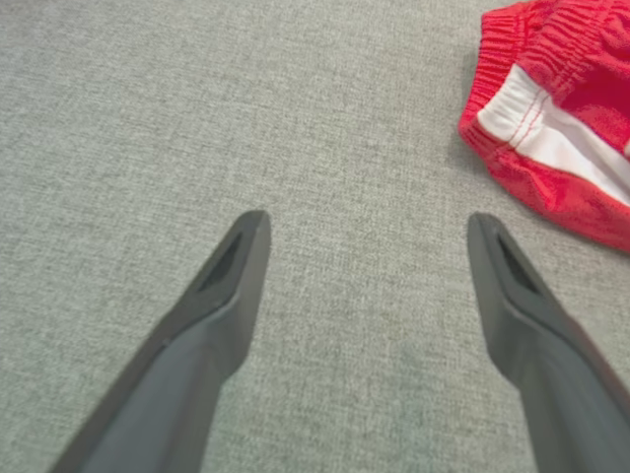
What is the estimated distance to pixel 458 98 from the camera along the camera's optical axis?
19.6 centimetres

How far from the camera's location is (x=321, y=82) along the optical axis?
192 mm

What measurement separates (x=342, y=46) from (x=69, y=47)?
4.26 inches

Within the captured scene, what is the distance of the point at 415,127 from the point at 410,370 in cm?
9.2

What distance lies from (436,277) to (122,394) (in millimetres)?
102

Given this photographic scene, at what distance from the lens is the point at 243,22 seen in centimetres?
21.0

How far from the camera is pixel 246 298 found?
9.1 cm

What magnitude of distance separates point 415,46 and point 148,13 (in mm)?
116

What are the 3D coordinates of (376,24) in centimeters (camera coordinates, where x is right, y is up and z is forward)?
(2.9, 9.8, 22.1)

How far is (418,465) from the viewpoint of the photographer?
0.126 m

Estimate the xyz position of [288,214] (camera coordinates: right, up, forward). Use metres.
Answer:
(-0.008, 0.007, 0.157)

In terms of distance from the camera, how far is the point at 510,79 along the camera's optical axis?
5.98 inches

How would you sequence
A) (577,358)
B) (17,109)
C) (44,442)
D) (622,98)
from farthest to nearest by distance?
1. (17,109)
2. (622,98)
3. (44,442)
4. (577,358)

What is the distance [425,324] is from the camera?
0.468 feet

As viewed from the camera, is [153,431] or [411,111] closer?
[153,431]

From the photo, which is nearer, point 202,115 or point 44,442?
point 44,442

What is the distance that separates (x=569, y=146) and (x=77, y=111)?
0.547ft

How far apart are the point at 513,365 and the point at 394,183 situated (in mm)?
97

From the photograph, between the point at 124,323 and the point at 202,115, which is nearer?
the point at 124,323

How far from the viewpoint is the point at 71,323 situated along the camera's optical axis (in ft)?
0.444

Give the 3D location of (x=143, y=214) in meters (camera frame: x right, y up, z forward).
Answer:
(-0.051, 0.007, 0.153)

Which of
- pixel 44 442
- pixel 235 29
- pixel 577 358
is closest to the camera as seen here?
pixel 577 358

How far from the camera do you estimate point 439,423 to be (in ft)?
0.427
